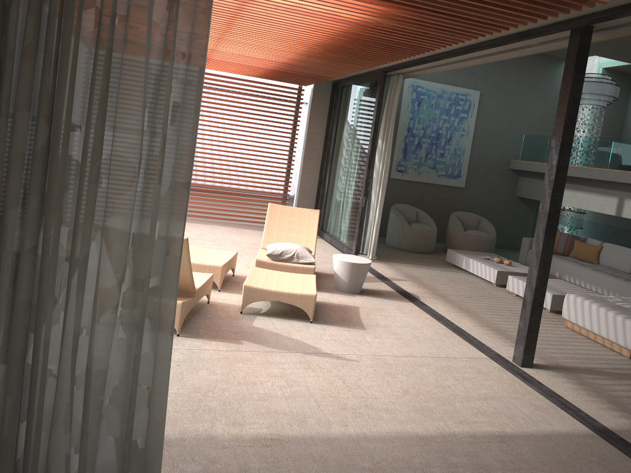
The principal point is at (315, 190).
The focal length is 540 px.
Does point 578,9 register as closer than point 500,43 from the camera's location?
Yes

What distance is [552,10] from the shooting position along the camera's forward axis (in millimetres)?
3643

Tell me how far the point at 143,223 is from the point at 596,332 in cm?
545

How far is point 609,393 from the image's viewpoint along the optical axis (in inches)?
174

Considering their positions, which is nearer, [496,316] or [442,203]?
[496,316]

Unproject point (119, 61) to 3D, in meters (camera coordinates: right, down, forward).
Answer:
(-0.67, -0.44, 1.87)

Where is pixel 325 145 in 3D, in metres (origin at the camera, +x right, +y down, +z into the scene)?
(0.19, -0.89, 10.67)

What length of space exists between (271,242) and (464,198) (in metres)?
6.01

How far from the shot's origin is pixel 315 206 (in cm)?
1077

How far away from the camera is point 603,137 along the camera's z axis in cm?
967

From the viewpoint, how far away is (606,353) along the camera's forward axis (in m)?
5.46

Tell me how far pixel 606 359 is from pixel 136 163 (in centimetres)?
514

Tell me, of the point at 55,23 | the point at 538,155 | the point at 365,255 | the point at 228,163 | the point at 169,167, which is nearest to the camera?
the point at 55,23

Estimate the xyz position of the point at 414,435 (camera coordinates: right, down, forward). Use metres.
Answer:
(0.60, 1.49, 3.33)

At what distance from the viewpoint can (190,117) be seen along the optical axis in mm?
1849

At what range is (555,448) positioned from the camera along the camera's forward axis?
342 cm

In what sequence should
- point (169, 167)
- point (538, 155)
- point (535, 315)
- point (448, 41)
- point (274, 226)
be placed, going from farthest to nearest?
point (538, 155) → point (274, 226) → point (448, 41) → point (535, 315) → point (169, 167)

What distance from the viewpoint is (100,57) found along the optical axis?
1739 mm

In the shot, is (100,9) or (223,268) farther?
(223,268)

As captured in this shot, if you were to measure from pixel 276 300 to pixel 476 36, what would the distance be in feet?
9.68

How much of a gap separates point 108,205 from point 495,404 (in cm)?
328

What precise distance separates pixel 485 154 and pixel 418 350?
7.66 metres

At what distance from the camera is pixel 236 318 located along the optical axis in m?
4.98
